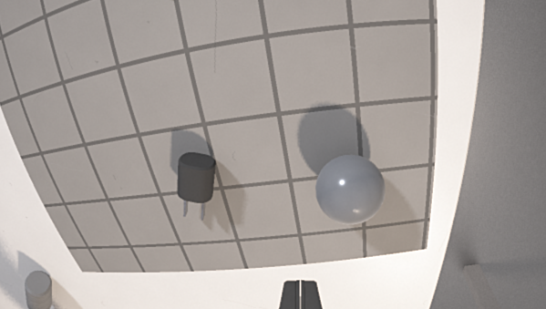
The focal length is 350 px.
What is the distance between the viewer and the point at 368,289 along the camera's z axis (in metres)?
0.282

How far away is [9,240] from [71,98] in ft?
0.665

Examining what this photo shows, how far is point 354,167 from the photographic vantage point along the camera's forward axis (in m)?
0.195

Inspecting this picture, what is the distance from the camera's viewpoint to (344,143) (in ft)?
0.723

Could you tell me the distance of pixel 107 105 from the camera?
8.64 inches

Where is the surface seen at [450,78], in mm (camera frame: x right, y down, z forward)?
(108, -47, 194)

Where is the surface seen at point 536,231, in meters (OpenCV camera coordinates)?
(1.185, 0.342, 1.261)

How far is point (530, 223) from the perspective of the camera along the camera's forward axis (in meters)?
1.244

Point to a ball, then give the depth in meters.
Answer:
(350, 190), 0.190 meters

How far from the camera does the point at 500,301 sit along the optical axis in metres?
1.490

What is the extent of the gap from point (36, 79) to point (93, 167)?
3.08 inches

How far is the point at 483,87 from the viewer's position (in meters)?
1.005

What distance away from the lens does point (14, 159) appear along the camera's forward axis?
0.811ft

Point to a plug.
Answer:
(196, 180)

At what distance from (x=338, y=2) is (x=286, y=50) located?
0.040 m
